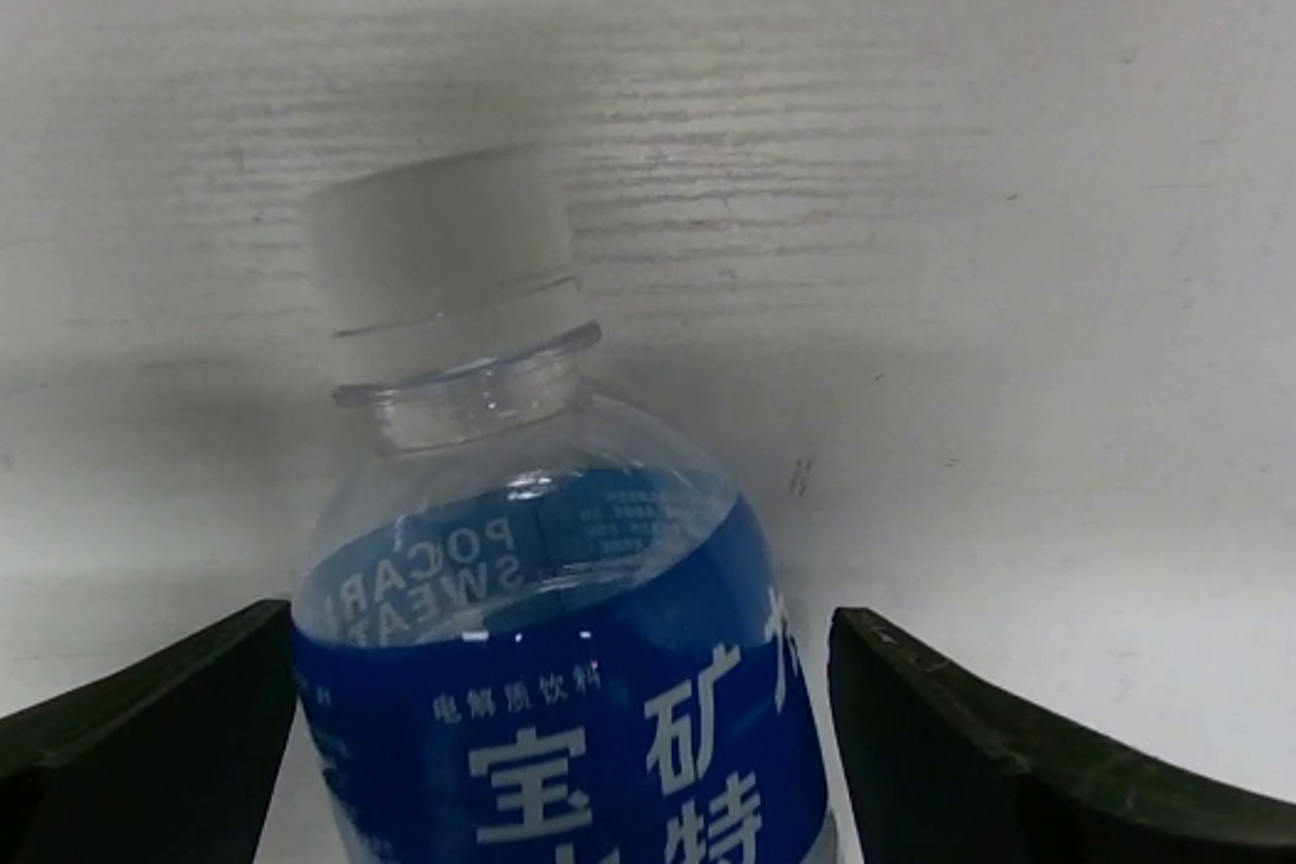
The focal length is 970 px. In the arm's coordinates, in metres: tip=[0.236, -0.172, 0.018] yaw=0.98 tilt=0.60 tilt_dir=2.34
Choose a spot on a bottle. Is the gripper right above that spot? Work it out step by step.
Bottle: pixel (554, 694)
Where the gripper would land: (558, 627)
Gap right in the image ≈ -0.005 m
Gap up in the image ≈ 0.015 m (measured parallel to the ground, though from here the point appears below the landing spot)
Image right, in the arm's axes = (cos(yaw), sin(yaw)) = (cos(0.98), sin(0.98)) = (0.557, 0.830)
Image up, in the arm's axes = (-sin(yaw), cos(yaw)) = (-0.830, 0.557)
Move = gap right * image right + gap up * image up = -0.005 * (0.557, 0.830) + 0.015 * (-0.830, 0.557) = (-0.015, 0.004) m
New position = tip + move = (0.236, -0.172) + (-0.015, 0.004) = (0.221, -0.168) m
Distance to move = sqrt((-0.015)^2 + 0.004^2) = 0.016 m
Lined up (within 0.02 m)? 0.016 < 0.02, so yes
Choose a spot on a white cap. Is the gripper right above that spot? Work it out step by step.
White cap: pixel (445, 255)
Where the gripper would land: (558, 627)
Gap right in the image ≈ -0.014 m
Gap up in the image ≈ 0.055 m
Image right, in the arm's axes = (cos(yaw), sin(yaw)) = (cos(0.98), sin(0.98)) = (0.557, 0.830)
Image up, in the arm's axes = (-sin(yaw), cos(yaw)) = (-0.830, 0.557)
Move = gap right * image right + gap up * image up = -0.014 * (0.557, 0.830) + 0.055 * (-0.830, 0.557) = (-0.053, 0.019) m
New position = tip + move = (0.236, -0.172) + (-0.053, 0.019) = (0.183, -0.153) m
Distance to move = sqrt((-0.053)^2 + 0.019^2) = 0.056 m
Lined up (within 0.02 m)? 0.056 >= 0.02, so no
